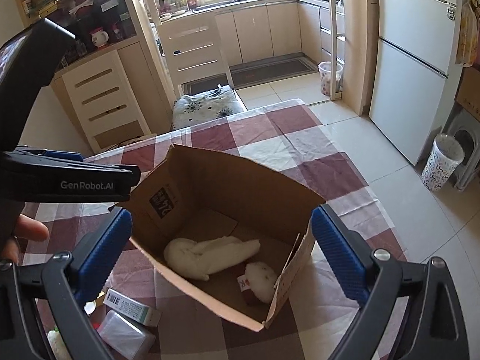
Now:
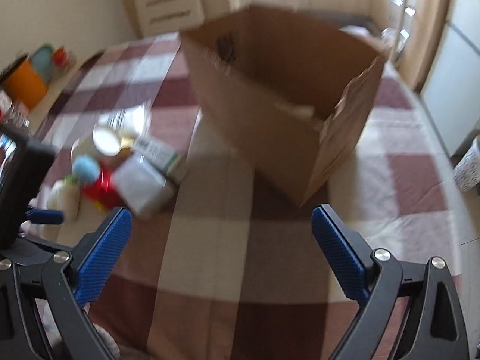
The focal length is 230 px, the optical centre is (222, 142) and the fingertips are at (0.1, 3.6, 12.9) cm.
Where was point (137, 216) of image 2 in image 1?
out of view
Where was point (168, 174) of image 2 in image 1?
[145, 323]
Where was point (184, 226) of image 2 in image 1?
out of view
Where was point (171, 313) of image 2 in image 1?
out of view
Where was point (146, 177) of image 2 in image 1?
[127, 331]
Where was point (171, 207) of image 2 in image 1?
[157, 348]
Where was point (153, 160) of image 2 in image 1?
[128, 315]
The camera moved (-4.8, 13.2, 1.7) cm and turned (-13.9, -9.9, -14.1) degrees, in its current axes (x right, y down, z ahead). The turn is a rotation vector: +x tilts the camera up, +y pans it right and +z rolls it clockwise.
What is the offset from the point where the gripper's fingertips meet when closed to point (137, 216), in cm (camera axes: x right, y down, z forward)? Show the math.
In image 1: out of view, so can't triangulate
Depth by eye ~ 30.5 cm
Right of the camera ~ -12.3 cm
Down from the camera ~ 10.8 cm
From the fingertips = (right, down, depth) - fingertips = (-12.3, 10.8, 30.5) - (0.1, 3.6, 12.9) = (-12.4, 7.2, 17.6) cm
Between the fingers? no
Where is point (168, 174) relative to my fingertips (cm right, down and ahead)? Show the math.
In image 1: (145, 323)
Lens distortion: too large to triangulate
Depth by eye ~ 31.2 cm
Right of the camera ~ -7.5 cm
Down from the camera ~ 4.4 cm
From the fingertips = (right, down, depth) - fingertips = (-7.5, 4.4, 31.2) - (0.1, 3.6, 12.9) = (-7.6, 0.8, 18.3) cm
Between the fingers? no
